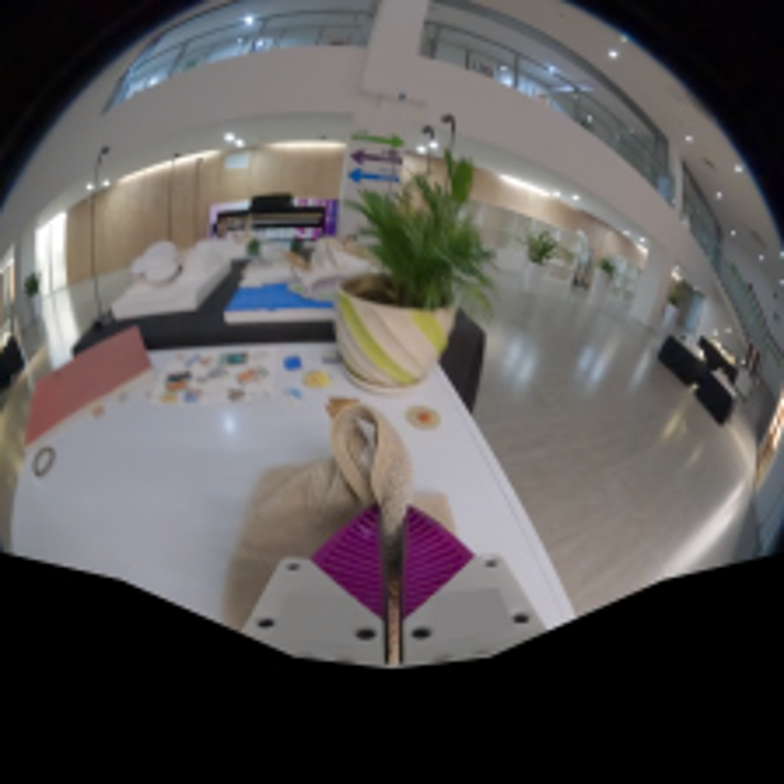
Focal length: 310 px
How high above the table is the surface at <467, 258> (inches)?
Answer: 8.7 inches.
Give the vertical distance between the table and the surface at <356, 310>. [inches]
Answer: 5.3 inches.
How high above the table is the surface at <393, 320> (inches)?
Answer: 5.3 inches.
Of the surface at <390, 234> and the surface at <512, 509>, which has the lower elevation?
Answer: The surface at <512, 509>.
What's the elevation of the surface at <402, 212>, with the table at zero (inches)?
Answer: 10.3 inches.
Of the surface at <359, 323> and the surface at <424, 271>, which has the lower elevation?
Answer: The surface at <359, 323>.
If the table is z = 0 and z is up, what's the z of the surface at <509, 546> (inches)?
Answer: 0.0 inches.
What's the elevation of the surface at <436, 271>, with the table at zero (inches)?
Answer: 7.8 inches.
